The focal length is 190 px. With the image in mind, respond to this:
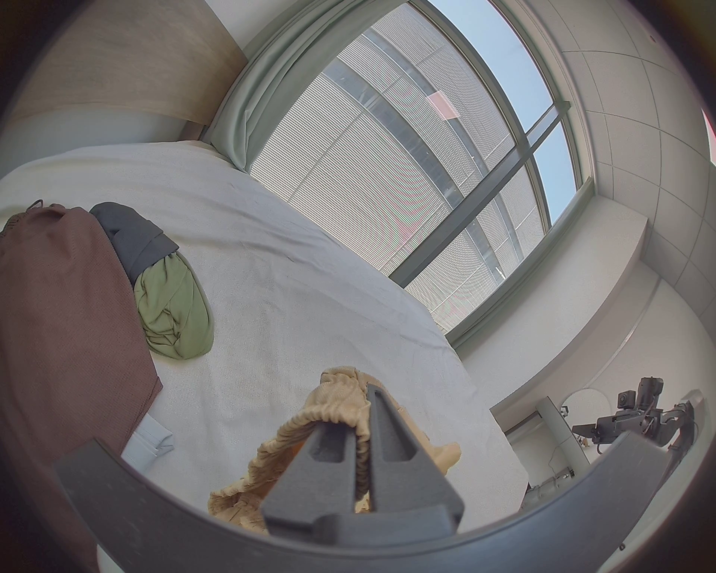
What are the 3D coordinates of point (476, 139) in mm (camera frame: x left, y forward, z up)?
(-881, 1072, 1092)

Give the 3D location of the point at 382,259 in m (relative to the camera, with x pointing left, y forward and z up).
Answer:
(-0.192, 1.488, 0.213)

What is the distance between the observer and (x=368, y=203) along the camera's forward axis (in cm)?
120.8

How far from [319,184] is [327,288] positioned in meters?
0.796

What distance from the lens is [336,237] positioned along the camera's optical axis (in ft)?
4.231

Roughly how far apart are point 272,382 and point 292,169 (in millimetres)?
1123

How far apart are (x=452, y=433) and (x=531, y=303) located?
1.863m

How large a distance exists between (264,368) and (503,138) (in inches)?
80.59

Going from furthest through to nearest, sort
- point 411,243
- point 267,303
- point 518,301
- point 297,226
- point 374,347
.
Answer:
point 518,301, point 411,243, point 297,226, point 374,347, point 267,303

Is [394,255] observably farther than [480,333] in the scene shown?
No

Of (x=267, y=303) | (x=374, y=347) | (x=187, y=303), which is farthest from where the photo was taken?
(x=374, y=347)

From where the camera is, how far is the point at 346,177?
42.57 inches

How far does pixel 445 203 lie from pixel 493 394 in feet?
5.811

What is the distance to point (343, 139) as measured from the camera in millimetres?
939

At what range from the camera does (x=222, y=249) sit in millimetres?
344

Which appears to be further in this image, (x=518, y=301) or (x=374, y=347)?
(x=518, y=301)

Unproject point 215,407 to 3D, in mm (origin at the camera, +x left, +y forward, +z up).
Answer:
(160, 163, -135)

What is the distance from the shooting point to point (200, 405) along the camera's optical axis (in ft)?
0.498

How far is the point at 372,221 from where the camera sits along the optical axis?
1290 millimetres

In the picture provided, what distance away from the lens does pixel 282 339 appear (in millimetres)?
312

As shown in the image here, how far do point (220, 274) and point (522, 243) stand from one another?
2.385 meters

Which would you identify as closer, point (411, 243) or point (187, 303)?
point (187, 303)

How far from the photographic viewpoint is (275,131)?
0.818 m
